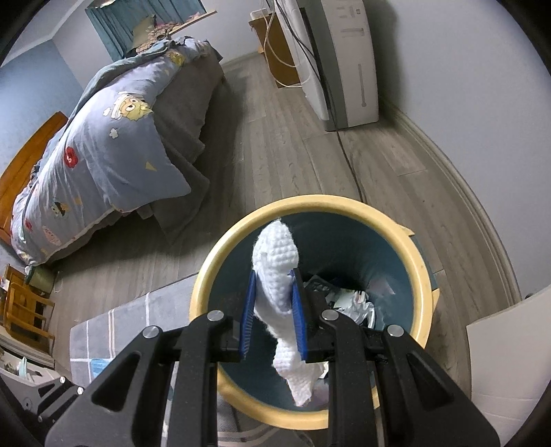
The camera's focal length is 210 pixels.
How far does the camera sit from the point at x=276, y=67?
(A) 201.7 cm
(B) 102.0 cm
(B)
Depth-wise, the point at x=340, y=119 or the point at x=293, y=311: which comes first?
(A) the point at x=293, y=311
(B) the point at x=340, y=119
(A)
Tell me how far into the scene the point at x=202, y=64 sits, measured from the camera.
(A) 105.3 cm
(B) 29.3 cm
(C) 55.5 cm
(A)
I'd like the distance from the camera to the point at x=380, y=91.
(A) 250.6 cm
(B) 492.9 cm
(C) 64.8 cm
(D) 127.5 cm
(C)
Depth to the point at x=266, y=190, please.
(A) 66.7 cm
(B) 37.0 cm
(A)
